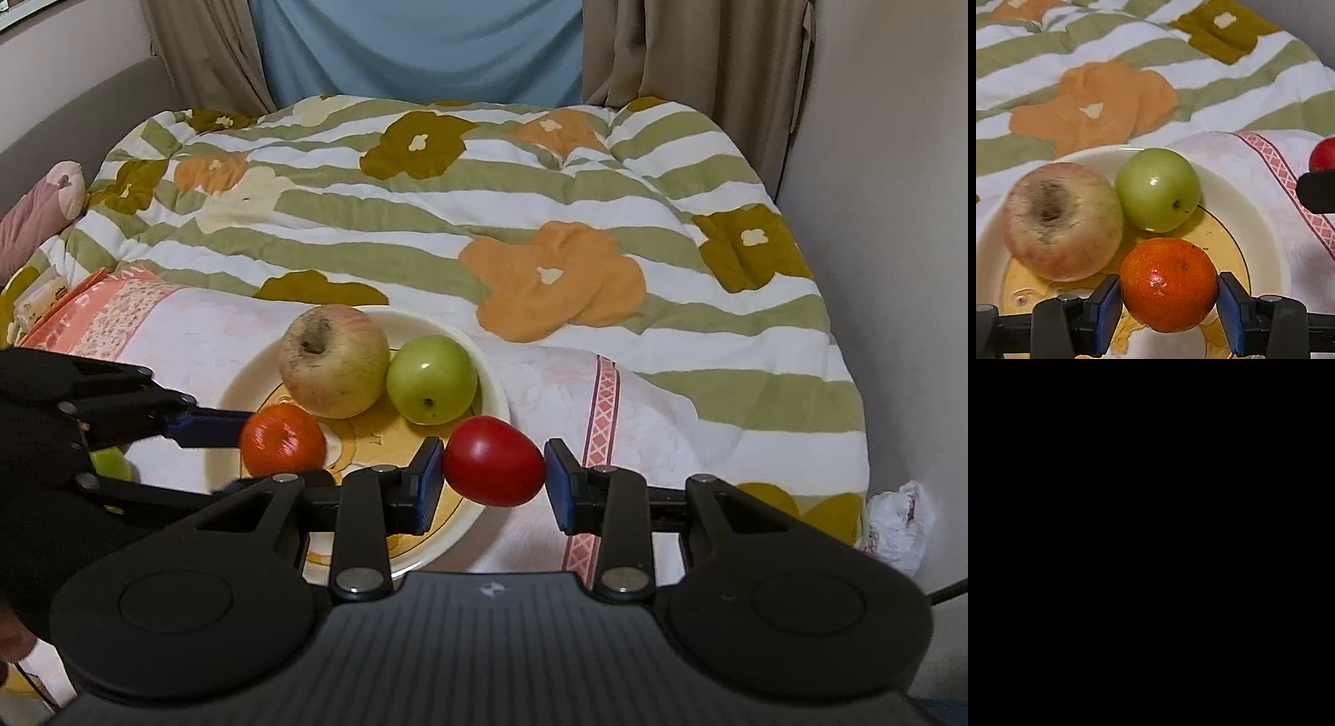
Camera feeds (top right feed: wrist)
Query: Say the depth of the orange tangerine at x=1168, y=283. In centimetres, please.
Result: 13.3
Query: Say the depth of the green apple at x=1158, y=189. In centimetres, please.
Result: 23.8
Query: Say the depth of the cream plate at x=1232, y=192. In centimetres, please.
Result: 26.0
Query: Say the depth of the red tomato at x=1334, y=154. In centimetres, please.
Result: 16.0
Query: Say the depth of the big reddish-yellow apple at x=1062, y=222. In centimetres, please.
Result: 20.7
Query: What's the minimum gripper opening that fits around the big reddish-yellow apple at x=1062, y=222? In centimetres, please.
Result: 7.0
